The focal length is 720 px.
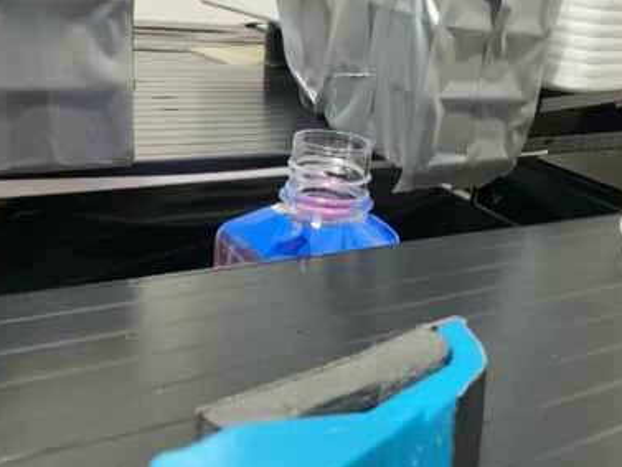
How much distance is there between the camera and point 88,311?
219mm

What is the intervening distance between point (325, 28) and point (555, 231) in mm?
247

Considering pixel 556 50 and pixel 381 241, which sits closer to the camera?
pixel 381 241

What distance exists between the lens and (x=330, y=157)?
1.020 ft

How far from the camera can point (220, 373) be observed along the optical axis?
0.193 metres

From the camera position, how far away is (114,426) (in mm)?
170

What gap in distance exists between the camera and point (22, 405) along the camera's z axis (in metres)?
0.175

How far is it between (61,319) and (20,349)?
0.018 m

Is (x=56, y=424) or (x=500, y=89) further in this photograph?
(x=500, y=89)

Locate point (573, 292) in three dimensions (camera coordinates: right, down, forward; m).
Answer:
(0.099, 0.022, 0.265)

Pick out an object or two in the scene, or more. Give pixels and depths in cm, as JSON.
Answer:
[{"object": "open-necked bottle", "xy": [317, 208], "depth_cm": 30.2}]

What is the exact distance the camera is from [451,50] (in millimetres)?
382

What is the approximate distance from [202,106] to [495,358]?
355 millimetres

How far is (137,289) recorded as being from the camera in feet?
0.765

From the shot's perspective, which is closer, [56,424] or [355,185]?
[56,424]

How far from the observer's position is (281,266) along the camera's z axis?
0.261 metres

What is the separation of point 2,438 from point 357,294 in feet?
0.390

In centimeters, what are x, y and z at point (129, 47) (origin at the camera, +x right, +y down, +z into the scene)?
(-7.9, -8.2, 32.9)
